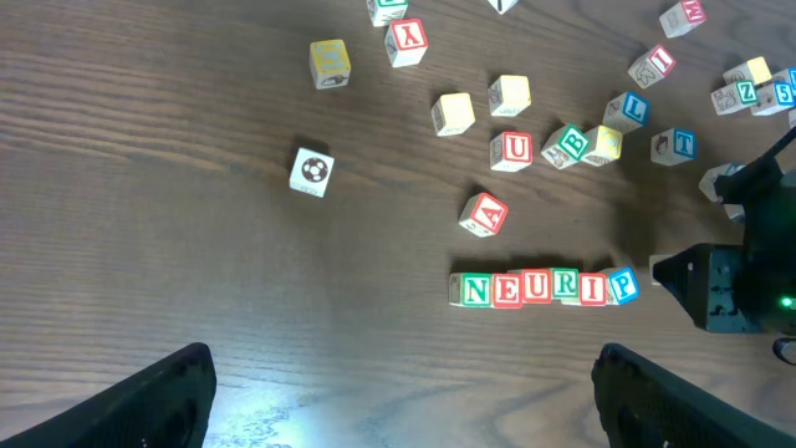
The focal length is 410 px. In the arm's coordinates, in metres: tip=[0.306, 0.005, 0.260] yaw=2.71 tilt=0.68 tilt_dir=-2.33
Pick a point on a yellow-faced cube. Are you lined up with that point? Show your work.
Yellow-faced cube: pixel (330, 62)
Going straight down, the gripper lands at: (319, 316)
Error right in the image: about -0.004 m
Error up in the image: about 0.219 m
Image right, in the arm's axes = (cos(yaw), sin(yaw)) = (cos(2.71), sin(2.71)) = (-0.908, 0.418)
Image up, in the arm's axes = (-sin(yaw), cos(yaw)) = (-0.418, -0.908)
Move = error right * image right + error up * image up = -0.004 * (-0.908, 0.418) + 0.219 * (-0.418, -0.908) = (-0.088, -0.201) m
Goal = tip + move = (0.306, 0.005) + (-0.088, -0.201) = (0.218, -0.196) m
Length of the move = sqrt((-0.088)^2 + (-0.201)^2) = 0.219 m
Lined up (within 0.02 m)? 0.219 >= 0.02, so no
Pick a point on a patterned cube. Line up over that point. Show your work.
Patterned cube: pixel (485, 212)
Going straight down, the gripper lands at: (319, 316)
Error right in the image: about 0.142 m
Error up in the image: about 0.095 m
Image right, in the arm's axes = (cos(yaw), sin(yaw)) = (cos(2.71), sin(2.71)) = (-0.908, 0.418)
Image up, in the arm's axes = (-sin(yaw), cos(yaw)) = (-0.418, -0.908)
Move = error right * image right + error up * image up = 0.142 * (-0.908, 0.418) + 0.095 * (-0.418, -0.908) = (-0.169, -0.027) m
Goal = tip + move = (0.306, 0.005) + (-0.169, -0.027) = (0.137, -0.022) m
Length of the move = sqrt((-0.169)^2 + (-0.027)^2) = 0.171 m
Lined up to begin with (within 0.02 m)? 0.171 >= 0.02, so no
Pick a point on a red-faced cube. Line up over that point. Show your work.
Red-faced cube: pixel (513, 143)
Going straight down, the gripper lands at: (319, 316)
Error right in the image: about 0.172 m
Error up in the image: about 0.164 m
Image right, in the arm's axes = (cos(yaw), sin(yaw)) = (cos(2.71), sin(2.71)) = (-0.908, 0.418)
Image up, in the arm's axes = (-sin(yaw), cos(yaw)) = (-0.418, -0.908)
Move = error right * image right + error up * image up = 0.172 * (-0.908, 0.418) + 0.164 * (-0.418, -0.908) = (-0.225, -0.077) m
Goal = tip + move = (0.306, 0.005) + (-0.225, -0.077) = (0.081, -0.072) m
Length of the move = sqrt((-0.225)^2 + (-0.077)^2) = 0.238 m
Lined up to begin with (within 0.02 m)? 0.238 >= 0.02, so no
